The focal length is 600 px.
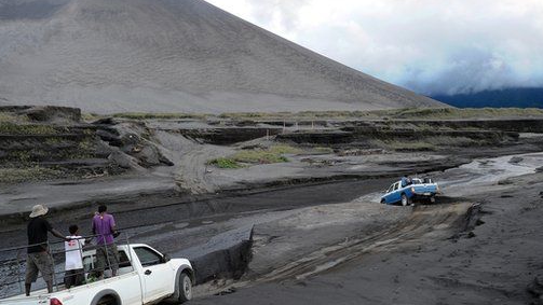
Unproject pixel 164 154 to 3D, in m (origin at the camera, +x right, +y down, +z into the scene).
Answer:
(-7.83, 0.16, 43.70)

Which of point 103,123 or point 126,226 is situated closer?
point 126,226

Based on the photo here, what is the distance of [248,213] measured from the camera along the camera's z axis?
28.3m

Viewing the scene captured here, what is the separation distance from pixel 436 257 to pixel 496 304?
4.27 metres

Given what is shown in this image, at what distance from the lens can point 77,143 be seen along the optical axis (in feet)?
121

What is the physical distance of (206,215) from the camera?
1120 inches

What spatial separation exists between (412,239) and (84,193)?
1764cm

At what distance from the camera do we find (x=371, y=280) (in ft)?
40.7

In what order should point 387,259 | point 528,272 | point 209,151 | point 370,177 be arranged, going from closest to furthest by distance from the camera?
1. point 528,272
2. point 387,259
3. point 370,177
4. point 209,151

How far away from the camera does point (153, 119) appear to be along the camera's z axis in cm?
6965

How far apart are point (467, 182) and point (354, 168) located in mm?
8885

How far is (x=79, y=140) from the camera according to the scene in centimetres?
3727

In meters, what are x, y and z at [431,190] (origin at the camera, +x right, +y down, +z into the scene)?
(7.15, 1.69, 26.79)

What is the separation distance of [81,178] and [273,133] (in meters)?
31.4

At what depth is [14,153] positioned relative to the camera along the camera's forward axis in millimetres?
33191

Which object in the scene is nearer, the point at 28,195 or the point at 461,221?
the point at 461,221

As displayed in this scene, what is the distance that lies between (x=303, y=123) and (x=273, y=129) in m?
9.63

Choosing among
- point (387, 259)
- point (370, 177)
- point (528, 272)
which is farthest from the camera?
point (370, 177)

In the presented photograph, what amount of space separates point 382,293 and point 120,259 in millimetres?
5102

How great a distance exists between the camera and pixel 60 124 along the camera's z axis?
40964 mm

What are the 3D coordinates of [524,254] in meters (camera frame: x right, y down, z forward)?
(5.48, 2.23, 13.01)

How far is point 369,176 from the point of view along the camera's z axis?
1642 inches

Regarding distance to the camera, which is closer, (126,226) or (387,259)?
(387,259)
